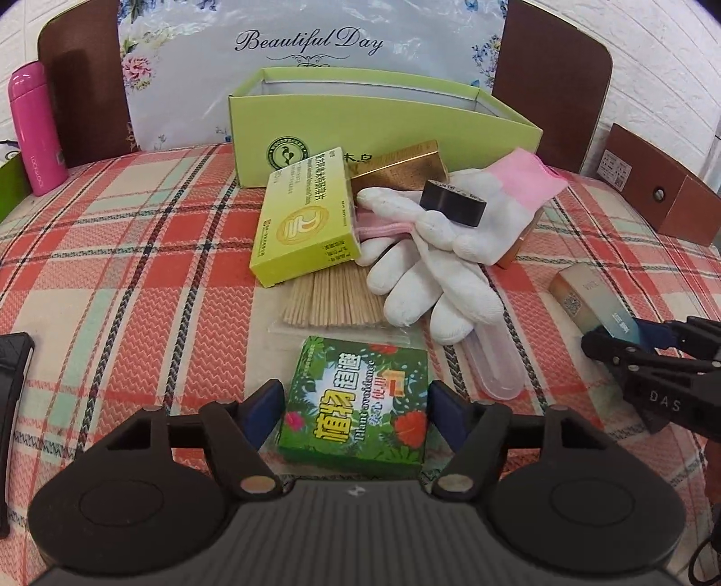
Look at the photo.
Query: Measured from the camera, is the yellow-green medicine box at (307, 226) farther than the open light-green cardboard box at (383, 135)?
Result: no
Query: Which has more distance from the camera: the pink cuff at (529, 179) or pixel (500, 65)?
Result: pixel (500, 65)
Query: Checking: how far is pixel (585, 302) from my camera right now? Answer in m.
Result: approximately 0.200m
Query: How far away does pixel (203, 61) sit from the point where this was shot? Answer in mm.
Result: approximately 288mm
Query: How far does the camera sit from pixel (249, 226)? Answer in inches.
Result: approximately 9.5in
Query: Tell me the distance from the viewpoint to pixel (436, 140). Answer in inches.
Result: approximately 10.0in
